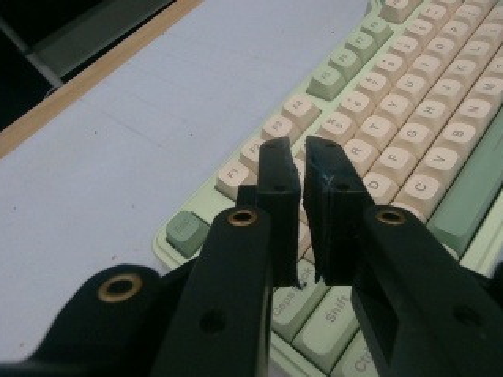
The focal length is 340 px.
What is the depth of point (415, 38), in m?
0.22
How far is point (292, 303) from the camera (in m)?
0.14
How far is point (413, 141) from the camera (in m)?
0.17
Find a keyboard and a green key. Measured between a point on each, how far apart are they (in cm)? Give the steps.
Keyboard: pixel (445, 92), depth ~ 18.7 cm
Green key: pixel (186, 229), depth ~ 16.8 cm
Difference across the image ~ 15.5 cm
Depth difference = 18.7 - 16.8 = 1.9 cm
Straight-line distance = sqrt(difference across the image**2 + depth difference**2) = sqrt(15.5**2 + 1.9**2) = 15.6 cm
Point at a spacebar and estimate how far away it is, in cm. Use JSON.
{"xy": [456, 218], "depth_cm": 14.7}
